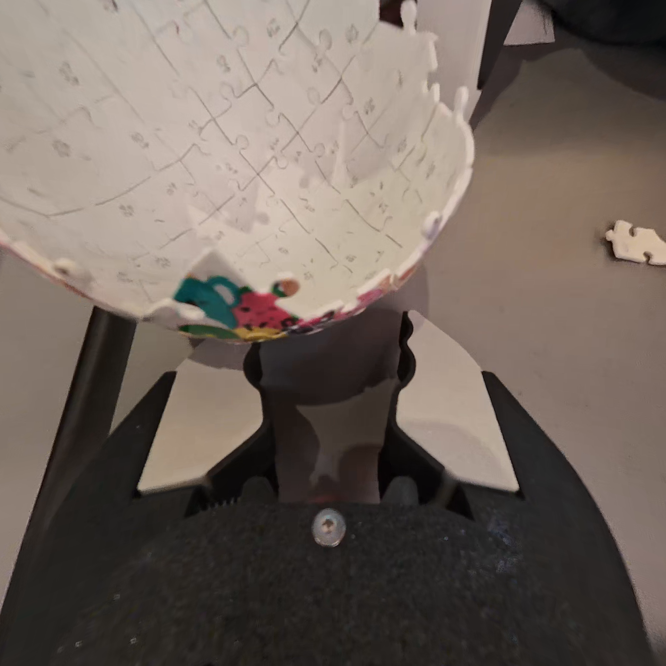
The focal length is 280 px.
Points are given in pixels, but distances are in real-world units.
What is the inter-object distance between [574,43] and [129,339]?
0.34 meters

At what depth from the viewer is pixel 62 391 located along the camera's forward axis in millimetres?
132

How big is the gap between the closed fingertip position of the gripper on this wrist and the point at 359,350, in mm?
24

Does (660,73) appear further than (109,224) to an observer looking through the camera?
Yes

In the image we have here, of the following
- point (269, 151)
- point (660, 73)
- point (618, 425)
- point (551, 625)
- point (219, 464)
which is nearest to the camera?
point (551, 625)

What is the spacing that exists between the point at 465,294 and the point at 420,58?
10.2 centimetres

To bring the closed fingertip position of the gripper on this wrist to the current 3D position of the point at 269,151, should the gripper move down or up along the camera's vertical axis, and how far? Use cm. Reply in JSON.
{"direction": "up", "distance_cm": 6.9}

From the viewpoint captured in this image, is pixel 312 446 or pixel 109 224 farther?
pixel 312 446

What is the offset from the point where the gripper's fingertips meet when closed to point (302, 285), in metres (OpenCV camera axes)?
(-0.011, -0.009, -0.035)

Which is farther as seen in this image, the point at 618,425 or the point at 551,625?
the point at 618,425

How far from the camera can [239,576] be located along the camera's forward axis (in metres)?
0.04

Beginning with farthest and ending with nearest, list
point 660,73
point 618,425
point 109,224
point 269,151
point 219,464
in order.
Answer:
1. point 660,73
2. point 618,425
3. point 269,151
4. point 109,224
5. point 219,464

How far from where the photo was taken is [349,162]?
0.12 meters

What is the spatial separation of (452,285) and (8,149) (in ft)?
0.57

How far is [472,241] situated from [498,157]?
0.197 feet

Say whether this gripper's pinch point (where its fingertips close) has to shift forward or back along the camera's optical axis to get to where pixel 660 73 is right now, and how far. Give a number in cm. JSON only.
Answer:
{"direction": "forward", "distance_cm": 4.7}

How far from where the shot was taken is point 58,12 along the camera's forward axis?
84mm

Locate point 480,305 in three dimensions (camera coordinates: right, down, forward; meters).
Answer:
(0.080, -0.015, 0.152)

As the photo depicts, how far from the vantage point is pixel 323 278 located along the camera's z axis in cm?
11.4

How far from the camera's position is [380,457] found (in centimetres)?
13.5

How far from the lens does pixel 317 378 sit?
0.461 ft

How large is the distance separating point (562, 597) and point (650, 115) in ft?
0.94

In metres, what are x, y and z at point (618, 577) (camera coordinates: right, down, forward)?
(0.048, 0.041, 0.047)

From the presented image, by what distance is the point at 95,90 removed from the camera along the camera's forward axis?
0.09m

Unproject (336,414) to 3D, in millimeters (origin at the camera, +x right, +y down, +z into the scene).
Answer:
(2, 40, 138)

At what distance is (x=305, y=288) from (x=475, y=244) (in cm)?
11.0

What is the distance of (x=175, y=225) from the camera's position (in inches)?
4.26
